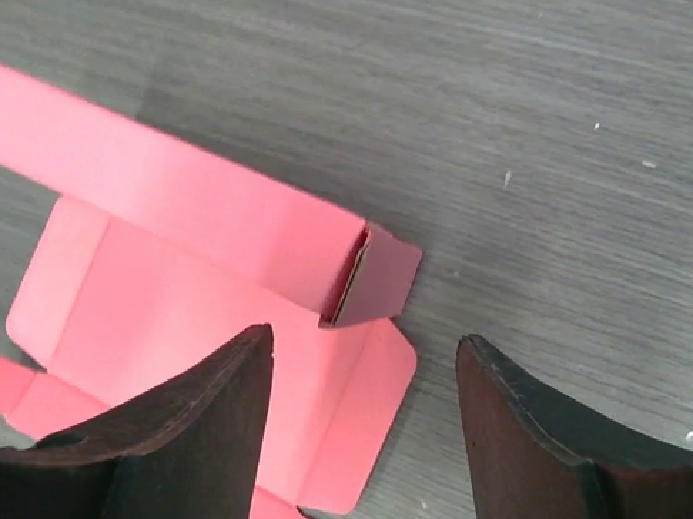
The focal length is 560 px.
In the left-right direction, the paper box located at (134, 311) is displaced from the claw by 9.2 cm to the left.
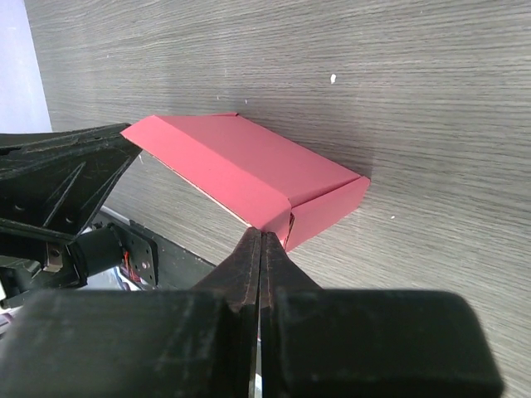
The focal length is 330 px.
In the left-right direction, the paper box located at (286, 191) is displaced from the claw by 1.3 cm to the right.
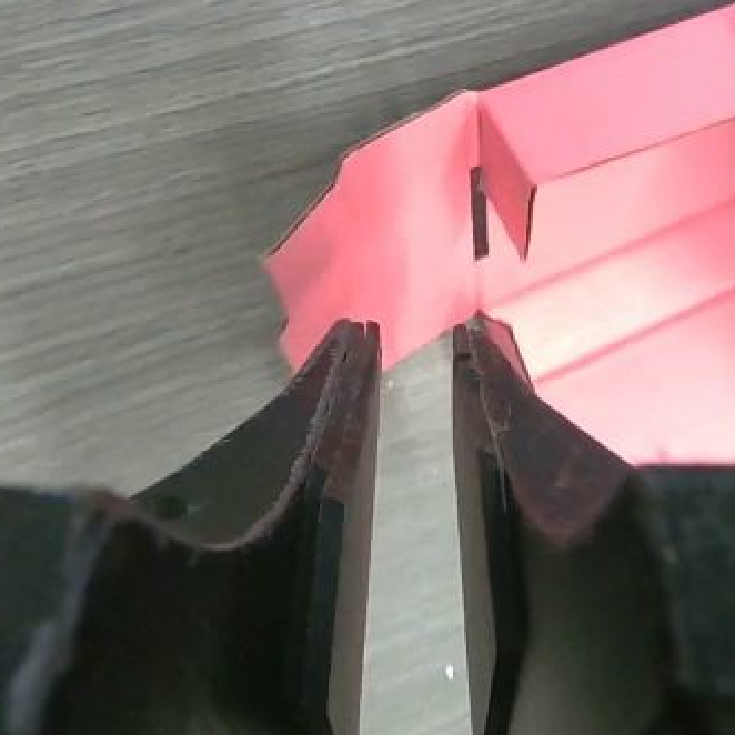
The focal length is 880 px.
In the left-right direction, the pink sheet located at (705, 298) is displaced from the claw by 7.9 cm to the right.
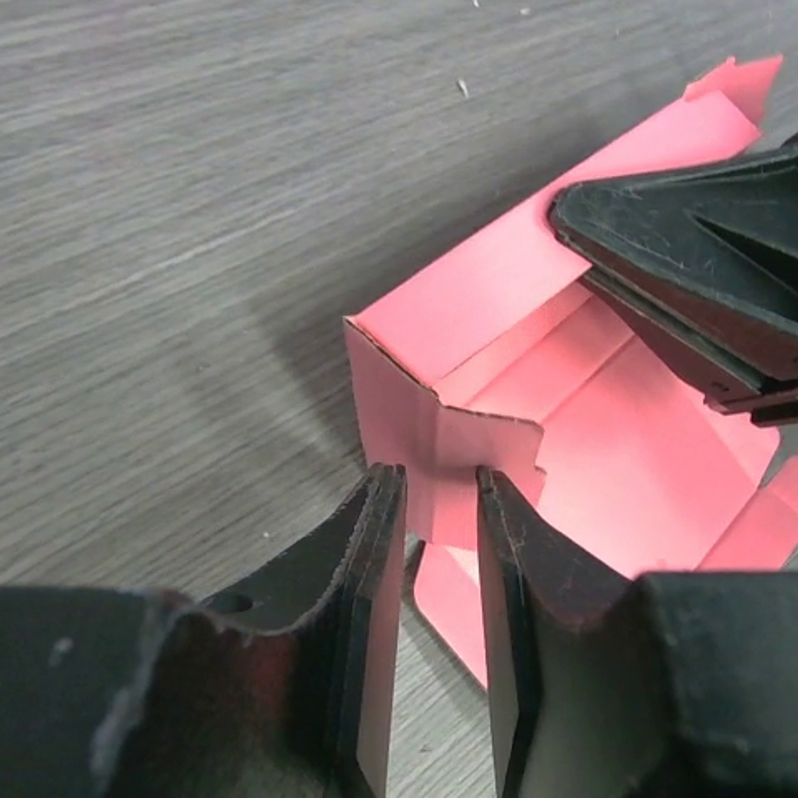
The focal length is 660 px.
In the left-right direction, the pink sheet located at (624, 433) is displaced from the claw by 6.8 cm to the right.
